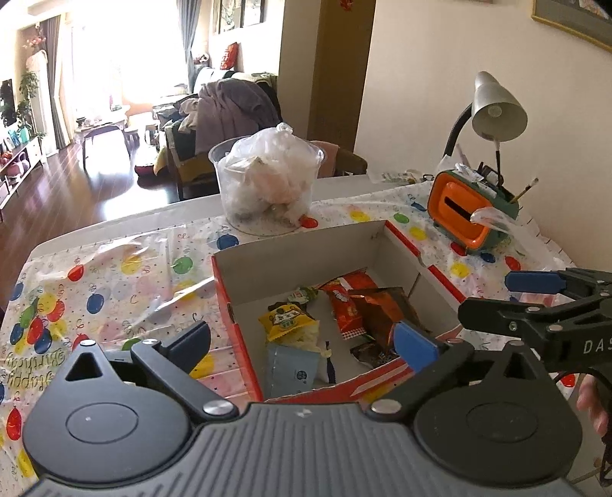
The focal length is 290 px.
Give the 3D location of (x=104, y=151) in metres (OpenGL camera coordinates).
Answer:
(-2.553, 1.331, -2.857)

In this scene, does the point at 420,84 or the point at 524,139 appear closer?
the point at 524,139

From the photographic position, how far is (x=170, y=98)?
131.73 inches

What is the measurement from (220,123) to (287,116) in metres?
0.62

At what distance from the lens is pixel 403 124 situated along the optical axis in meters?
1.05

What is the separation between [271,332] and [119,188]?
270.0 cm

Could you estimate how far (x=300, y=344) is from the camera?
324 mm

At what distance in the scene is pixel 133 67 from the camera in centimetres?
304.7

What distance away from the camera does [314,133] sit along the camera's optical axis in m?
2.32

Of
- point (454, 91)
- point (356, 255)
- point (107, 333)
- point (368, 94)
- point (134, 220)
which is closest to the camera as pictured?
point (107, 333)

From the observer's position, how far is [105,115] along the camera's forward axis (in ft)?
8.62

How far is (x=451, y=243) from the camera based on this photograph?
0.61m

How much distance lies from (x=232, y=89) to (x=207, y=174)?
2.146ft

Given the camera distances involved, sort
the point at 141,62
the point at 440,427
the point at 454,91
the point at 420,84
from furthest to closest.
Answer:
the point at 141,62 → the point at 420,84 → the point at 454,91 → the point at 440,427

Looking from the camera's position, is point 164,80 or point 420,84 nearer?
point 420,84

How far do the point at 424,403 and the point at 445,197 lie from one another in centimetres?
64.5

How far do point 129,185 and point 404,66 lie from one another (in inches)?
98.46

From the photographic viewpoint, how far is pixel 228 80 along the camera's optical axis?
172.9 centimetres

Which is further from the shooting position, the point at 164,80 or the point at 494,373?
the point at 164,80

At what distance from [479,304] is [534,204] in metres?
0.81

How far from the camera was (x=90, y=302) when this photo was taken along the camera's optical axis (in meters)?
0.39

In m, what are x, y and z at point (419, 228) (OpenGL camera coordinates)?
(0.278, 0.065, -0.646)

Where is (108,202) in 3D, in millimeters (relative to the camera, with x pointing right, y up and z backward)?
(-1738, 474, -2099)
